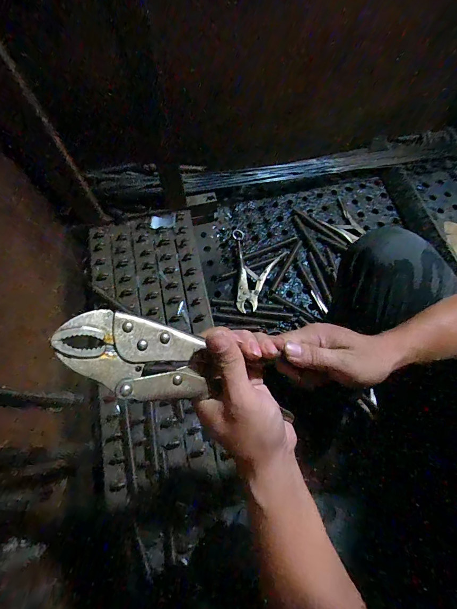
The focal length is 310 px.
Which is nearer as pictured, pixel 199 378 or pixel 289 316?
pixel 199 378

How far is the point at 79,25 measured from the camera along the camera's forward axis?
0.575 m

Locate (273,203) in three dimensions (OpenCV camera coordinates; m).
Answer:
(0.144, -0.324, 0.983)

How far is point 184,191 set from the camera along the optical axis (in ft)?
3.035

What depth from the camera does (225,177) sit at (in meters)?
0.919

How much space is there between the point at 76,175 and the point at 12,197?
152 mm

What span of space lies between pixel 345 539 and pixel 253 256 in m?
0.703

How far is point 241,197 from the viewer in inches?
38.34

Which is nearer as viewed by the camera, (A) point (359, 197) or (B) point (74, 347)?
(B) point (74, 347)

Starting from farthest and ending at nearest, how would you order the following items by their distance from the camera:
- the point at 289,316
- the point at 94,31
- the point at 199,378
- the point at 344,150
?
the point at 344,150 > the point at 289,316 > the point at 94,31 > the point at 199,378

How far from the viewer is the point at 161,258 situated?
84.1cm

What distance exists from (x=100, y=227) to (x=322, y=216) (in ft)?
2.159

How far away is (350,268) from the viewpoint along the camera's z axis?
0.902m

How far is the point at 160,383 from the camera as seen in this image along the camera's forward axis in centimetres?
24.4

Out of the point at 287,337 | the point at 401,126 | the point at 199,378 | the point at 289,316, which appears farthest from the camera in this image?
the point at 401,126

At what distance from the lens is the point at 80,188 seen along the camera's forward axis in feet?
2.590

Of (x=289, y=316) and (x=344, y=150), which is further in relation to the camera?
(x=344, y=150)

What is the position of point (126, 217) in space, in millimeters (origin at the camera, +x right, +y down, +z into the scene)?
(-286, -245, 871)

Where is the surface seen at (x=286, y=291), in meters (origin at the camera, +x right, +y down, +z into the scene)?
(0.164, -0.037, 0.882)

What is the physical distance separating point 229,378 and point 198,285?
0.573m

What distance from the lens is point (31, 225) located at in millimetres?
739

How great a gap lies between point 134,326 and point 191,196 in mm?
742

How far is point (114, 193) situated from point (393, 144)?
0.907m
